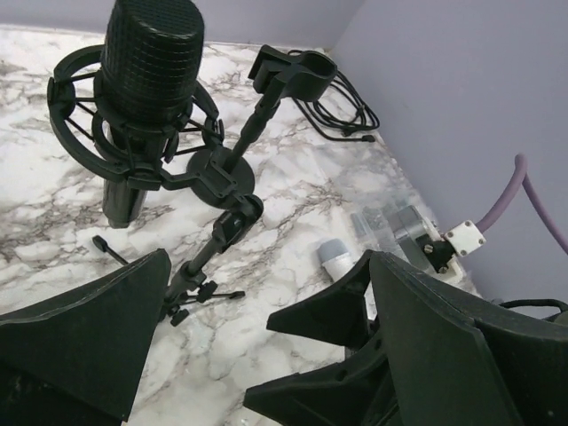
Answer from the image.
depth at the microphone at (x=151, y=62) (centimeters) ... 15.3
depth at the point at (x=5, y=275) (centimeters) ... 35.8
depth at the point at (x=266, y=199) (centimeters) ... 57.8
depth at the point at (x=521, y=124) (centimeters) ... 65.4
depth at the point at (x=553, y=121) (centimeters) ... 61.8
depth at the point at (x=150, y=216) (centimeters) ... 46.6
